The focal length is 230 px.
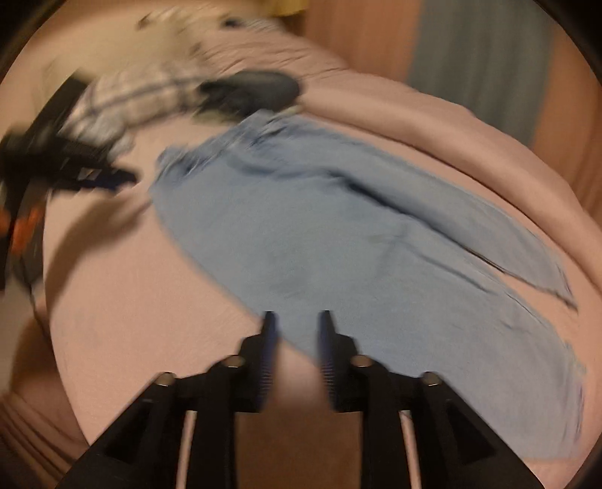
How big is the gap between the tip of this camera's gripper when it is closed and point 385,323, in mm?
52

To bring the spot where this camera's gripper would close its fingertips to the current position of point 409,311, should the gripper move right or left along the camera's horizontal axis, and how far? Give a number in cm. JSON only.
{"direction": "right", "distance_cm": 7.1}

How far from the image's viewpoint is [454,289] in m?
0.15

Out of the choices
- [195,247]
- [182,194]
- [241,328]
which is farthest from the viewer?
[182,194]

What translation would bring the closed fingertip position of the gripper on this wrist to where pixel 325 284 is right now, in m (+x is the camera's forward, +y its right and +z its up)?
(0.023, 0.015, 0.017)

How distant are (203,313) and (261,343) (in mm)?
58

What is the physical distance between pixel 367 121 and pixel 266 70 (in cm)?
29.0

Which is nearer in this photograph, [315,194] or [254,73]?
[315,194]

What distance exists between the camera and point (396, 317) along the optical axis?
0.14 metres

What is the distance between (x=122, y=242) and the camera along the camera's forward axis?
0.16m

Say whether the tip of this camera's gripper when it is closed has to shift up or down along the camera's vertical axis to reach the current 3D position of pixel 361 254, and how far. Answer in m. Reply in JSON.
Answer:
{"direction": "up", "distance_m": 0.036}

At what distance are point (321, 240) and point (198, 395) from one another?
0.465 feet

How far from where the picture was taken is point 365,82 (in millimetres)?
730

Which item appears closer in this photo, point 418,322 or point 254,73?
point 418,322

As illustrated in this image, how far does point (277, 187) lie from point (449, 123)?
1.389 ft

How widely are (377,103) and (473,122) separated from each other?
1.713 feet

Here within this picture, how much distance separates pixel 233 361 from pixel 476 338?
158 mm

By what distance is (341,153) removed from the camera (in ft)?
0.99

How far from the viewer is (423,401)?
5.5 cm

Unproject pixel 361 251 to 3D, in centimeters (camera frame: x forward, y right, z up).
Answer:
(17.5, 4.6, 0.2)

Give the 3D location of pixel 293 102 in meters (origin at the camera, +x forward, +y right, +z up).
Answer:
(0.462, -0.016, 0.352)

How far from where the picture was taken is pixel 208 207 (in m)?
0.20

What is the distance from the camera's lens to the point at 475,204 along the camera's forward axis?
26.5 cm

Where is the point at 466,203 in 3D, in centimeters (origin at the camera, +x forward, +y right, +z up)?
(26.0, 22.9, 7.0)

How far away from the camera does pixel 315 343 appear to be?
12.4 cm

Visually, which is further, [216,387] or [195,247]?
[195,247]

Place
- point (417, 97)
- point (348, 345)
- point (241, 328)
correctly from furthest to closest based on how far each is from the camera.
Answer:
point (417, 97)
point (241, 328)
point (348, 345)
